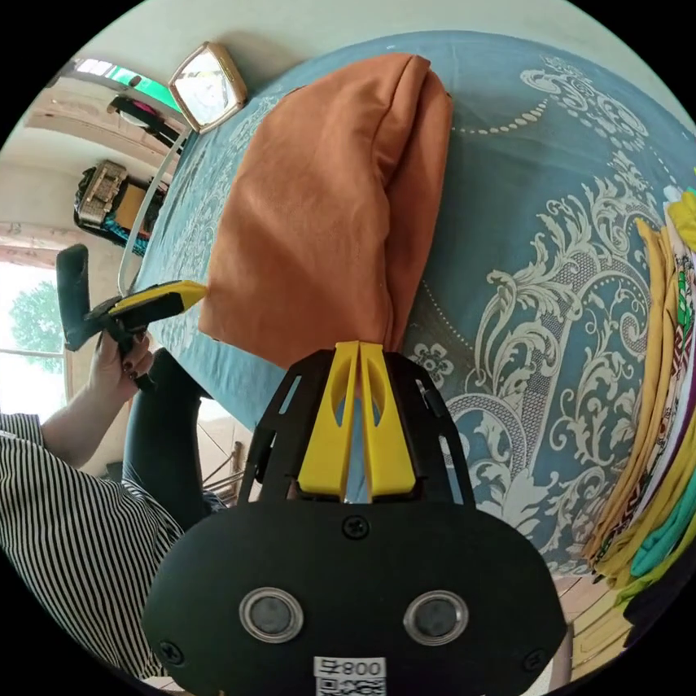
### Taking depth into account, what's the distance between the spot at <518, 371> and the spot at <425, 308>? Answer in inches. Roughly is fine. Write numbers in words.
four inches

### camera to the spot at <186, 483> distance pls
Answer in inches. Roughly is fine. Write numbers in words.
fourteen inches

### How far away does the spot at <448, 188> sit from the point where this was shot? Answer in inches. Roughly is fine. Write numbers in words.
seven inches

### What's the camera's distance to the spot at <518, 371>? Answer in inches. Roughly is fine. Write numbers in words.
six inches

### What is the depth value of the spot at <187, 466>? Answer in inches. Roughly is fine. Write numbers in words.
fifteen inches

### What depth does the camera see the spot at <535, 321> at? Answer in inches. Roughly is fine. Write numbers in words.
six inches

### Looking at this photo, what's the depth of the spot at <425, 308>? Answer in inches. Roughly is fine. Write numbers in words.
seven inches

